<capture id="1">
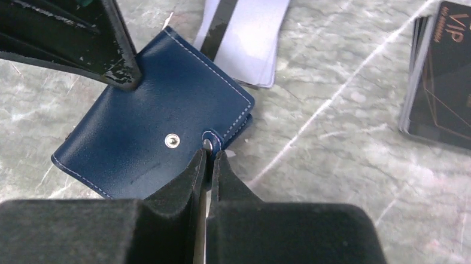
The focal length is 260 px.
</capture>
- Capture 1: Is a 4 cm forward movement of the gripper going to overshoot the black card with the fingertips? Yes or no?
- yes
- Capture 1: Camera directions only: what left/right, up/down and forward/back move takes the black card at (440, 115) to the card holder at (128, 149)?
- left by 19.3 cm, down by 2.1 cm, back by 0.8 cm
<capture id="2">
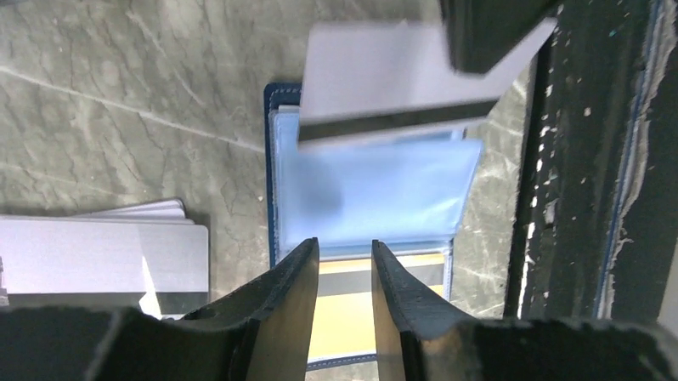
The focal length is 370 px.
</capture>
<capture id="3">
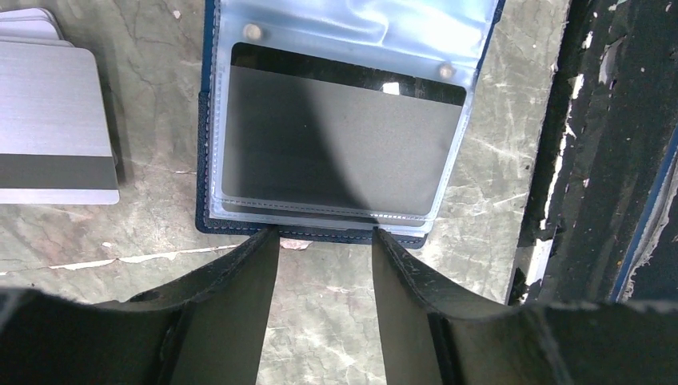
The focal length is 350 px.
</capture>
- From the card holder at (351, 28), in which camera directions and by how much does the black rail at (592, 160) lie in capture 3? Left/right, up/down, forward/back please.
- right by 11.9 cm, down by 4.1 cm, forward by 4.7 cm
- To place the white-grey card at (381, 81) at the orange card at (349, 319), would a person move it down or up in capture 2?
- down
